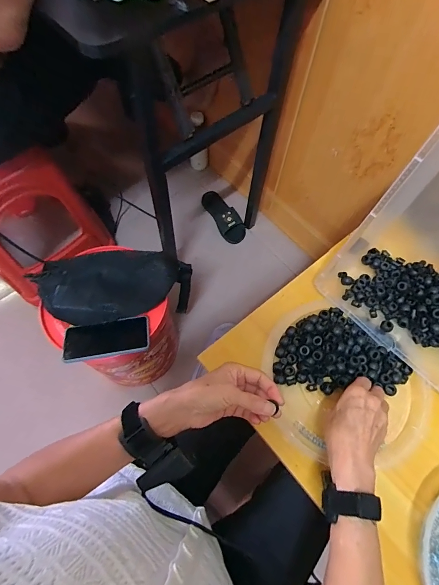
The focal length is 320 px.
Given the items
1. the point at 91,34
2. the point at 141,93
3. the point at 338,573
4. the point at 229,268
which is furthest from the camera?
the point at 229,268

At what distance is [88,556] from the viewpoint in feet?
0.693

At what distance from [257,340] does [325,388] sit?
0.117 m

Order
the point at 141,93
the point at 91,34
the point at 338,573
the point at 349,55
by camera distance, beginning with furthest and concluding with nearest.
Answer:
the point at 349,55
the point at 141,93
the point at 91,34
the point at 338,573

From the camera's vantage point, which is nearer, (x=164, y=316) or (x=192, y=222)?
(x=164, y=316)

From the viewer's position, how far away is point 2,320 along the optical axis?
113.7 cm

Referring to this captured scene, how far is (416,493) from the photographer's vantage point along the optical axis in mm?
416

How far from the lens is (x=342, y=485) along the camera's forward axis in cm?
33.8

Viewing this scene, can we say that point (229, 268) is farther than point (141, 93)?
Yes

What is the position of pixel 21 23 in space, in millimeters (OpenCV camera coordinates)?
(-265, -360, 430)

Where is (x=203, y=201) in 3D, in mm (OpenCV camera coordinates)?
(-62, -350, 1231)

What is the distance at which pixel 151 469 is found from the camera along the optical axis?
367 mm

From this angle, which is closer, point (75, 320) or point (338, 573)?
point (338, 573)

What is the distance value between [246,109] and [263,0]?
178 millimetres

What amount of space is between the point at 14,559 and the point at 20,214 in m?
1.211

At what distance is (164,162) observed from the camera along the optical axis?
0.649 metres

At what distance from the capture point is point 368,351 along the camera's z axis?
18.63 inches

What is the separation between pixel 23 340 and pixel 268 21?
126.5cm

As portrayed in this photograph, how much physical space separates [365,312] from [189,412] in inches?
12.28

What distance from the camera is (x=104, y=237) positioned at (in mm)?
1084

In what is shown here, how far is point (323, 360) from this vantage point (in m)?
0.463

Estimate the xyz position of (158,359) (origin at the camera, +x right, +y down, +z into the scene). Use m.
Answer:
(-0.154, 0.168, 0.808)

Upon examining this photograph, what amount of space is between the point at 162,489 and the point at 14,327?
3.321ft
